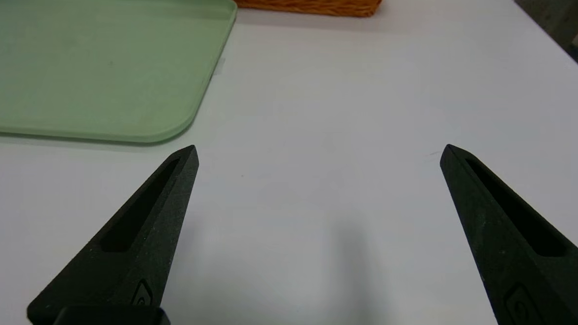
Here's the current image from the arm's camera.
distance camera the surface at (481,57)
367 mm
I'd like the distance from the camera to the surface at (8,249).
189 mm
nearer the camera? the surface at (142,254) or the surface at (202,154)
the surface at (142,254)
How far is the surface at (301,44) from where the picture was taken?
369 mm
Depth of the surface at (175,70) from the viewer?
320 mm
Give me the depth of the surface at (239,106).
289 mm
Estimate the real-world distance between the surface at (175,70) and the surface at (8,249).
202 mm
